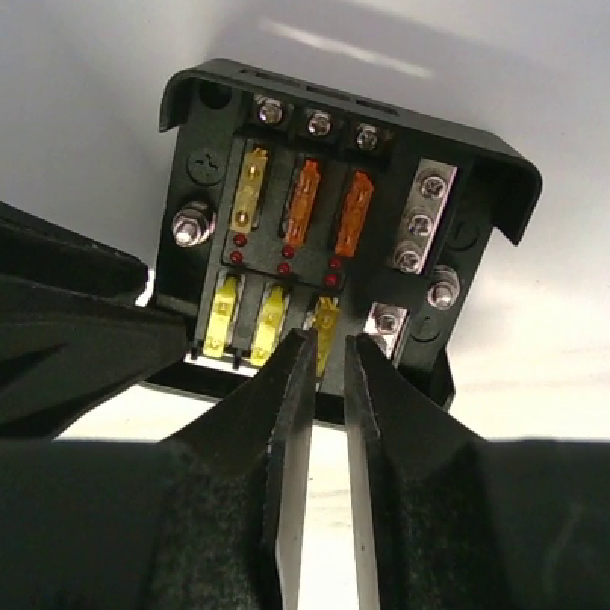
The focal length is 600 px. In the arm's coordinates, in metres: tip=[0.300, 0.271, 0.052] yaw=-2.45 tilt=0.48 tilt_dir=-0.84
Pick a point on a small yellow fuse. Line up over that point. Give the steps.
Small yellow fuse: at (273, 309)
Where the gripper would land: (318, 334)
Error right in the image ≈ -0.011 m
Error up in the image ≈ 0.007 m
Image right, in the arm's axes = (cos(yaw), sin(yaw)) = (cos(-2.45), sin(-2.45)) = (-0.770, -0.638)
Image up, in the arm's axes = (-sin(yaw), cos(yaw)) = (0.638, -0.770)
Move = error right * image right + error up * image up = -0.011 * (-0.770, -0.638) + 0.007 * (0.638, -0.770) = (0.013, 0.002) m
New position = tip + move = (0.300, 0.271) + (0.013, 0.002) = (0.313, 0.273) m
Distance to move = sqrt(0.013^2 + 0.002^2) = 0.013 m
Lined up before moving (within 0.02 m)? 0.013 < 0.02, so yes
